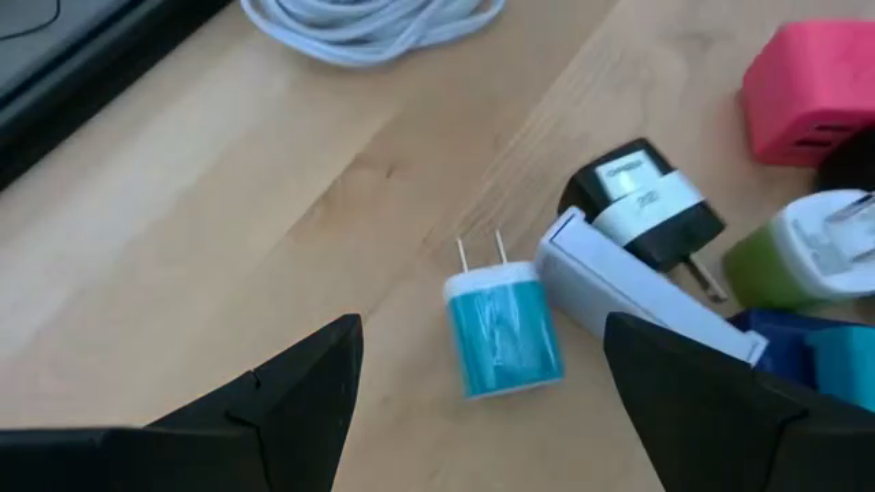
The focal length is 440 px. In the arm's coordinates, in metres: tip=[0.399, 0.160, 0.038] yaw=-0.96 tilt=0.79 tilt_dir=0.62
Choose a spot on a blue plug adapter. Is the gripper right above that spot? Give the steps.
Blue plug adapter: pixel (494, 294)
Going straight down, the gripper lands at: (478, 343)
Gap right in the image ≈ 0.006 m
Gap up in the image ≈ 0.013 m
Image right, in the arm's axes = (cos(yaw), sin(yaw)) = (cos(-0.96), sin(-0.96)) = (0.574, -0.819)
Image up, in the arm's axes = (-sin(yaw), cos(yaw)) = (0.819, 0.574)
Move = gap right · image right + gap up · image up = 0.006 · (0.574, -0.819) + 0.013 · (0.819, 0.574) = (0.014, 0.003) m
New position = tip + move = (0.399, 0.160) + (0.014, 0.003) = (0.413, 0.163) m
Length of the move = √(0.014² + 0.003²) = 0.014 m
Lined up (within 0.02 m)? 0.014 < 0.02, so yes
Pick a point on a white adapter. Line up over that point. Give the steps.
White adapter: pixel (599, 282)
Going straight down, the gripper lands at: (478, 343)
Gap right in the image ≈ 0.036 m
Gap up in the image ≈ 0.016 m
Image right, in the arm's axes = (cos(yaw), sin(yaw)) = (cos(-0.96), sin(-0.96)) = (0.574, -0.819)
Image up, in the arm's axes = (-sin(yaw), cos(yaw)) = (0.819, 0.574)
Move = gap right · image right + gap up · image up = 0.036 · (0.574, -0.819) + 0.016 · (0.819, 0.574) = (0.034, -0.020) m
New position = tip + move = (0.399, 0.160) + (0.034, -0.020) = (0.433, 0.140) m
Length of the move = √(0.034² + (-0.020)²) = 0.039 m
Lined up already (within 0.02 m)? 0.039 ≥ 0.02, so no
